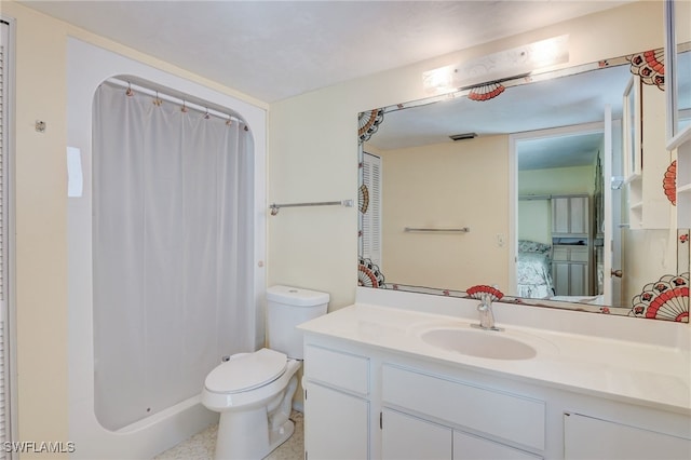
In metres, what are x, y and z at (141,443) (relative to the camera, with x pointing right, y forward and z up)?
(-1.08, 1.71, -1.13)

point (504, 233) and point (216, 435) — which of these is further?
point (216, 435)

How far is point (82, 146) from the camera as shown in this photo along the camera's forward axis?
1.53 m

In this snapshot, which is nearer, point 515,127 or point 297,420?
point 515,127

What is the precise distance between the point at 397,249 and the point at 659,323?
1.11 m

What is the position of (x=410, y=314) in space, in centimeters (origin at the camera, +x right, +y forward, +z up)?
(35, 171, -45)

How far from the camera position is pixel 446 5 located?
4.25 ft

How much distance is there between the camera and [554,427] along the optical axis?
3.27 ft

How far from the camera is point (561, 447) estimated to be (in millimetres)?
988

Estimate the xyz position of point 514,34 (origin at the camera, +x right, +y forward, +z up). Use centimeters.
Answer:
(78, 149, 91)

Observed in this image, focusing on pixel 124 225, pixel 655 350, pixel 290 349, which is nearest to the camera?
pixel 655 350

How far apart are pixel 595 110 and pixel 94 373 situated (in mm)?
2592

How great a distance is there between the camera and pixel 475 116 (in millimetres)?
1614

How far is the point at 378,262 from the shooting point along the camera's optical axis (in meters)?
1.89

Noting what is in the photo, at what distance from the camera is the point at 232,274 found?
7.16 feet

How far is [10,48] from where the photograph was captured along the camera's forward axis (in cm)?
131

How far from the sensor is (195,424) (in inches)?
77.7

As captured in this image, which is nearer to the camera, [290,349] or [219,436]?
[219,436]

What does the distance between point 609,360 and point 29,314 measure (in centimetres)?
227

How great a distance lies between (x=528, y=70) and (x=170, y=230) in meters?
2.03

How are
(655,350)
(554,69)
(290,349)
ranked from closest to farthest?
(655,350) < (554,69) < (290,349)

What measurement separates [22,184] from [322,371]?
1503 mm

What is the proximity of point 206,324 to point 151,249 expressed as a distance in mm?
590
